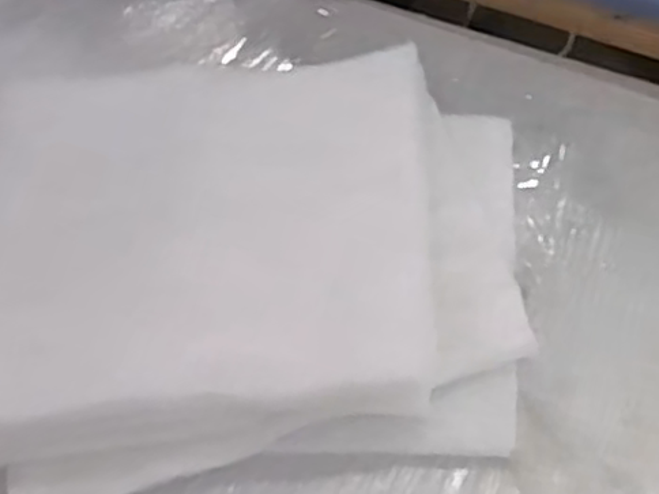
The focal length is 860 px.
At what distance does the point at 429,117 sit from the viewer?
111.9cm

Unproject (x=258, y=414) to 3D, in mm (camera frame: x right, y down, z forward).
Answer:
(-68, 166, 901)

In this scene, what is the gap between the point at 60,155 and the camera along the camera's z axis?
1.069 metres

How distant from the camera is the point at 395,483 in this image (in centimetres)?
86.9

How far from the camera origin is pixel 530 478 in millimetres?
850

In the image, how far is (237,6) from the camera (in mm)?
1400

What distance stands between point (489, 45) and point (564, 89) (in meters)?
0.164

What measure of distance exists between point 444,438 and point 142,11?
0.858 m

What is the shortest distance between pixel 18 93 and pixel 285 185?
0.381 meters

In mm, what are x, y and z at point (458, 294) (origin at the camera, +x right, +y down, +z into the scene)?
(143, 52, 941)

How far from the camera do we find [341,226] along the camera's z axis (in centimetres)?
101.4

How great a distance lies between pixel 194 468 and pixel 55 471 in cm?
12.9

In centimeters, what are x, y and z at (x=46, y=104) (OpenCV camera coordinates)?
(-34.7, -18.1, 112.0)

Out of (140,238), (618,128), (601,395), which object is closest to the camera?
(601,395)

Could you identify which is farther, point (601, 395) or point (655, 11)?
point (655, 11)

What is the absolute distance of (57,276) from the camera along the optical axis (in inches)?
38.40

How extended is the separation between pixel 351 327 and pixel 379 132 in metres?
0.292

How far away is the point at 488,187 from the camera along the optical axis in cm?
106.0

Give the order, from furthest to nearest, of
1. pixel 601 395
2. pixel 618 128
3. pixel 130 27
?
pixel 130 27 > pixel 618 128 > pixel 601 395

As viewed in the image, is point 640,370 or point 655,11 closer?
point 640,370

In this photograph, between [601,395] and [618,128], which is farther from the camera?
[618,128]

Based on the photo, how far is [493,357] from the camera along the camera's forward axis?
89.0cm

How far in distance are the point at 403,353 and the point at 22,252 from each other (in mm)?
430
